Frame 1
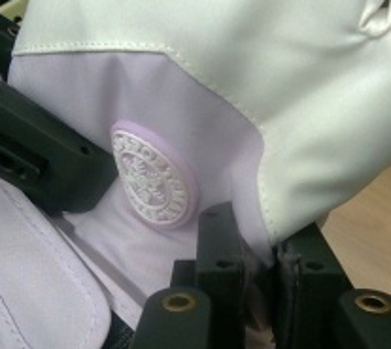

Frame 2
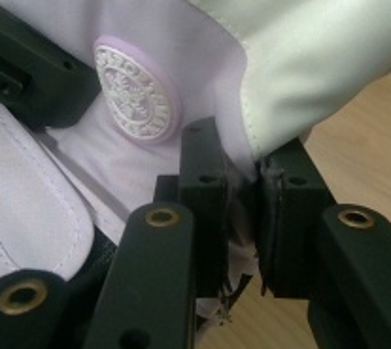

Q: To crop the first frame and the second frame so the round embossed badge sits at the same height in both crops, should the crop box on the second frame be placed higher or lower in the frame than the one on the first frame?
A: higher
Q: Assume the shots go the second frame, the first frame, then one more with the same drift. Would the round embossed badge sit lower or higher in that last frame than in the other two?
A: lower
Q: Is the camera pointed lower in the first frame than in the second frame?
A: no
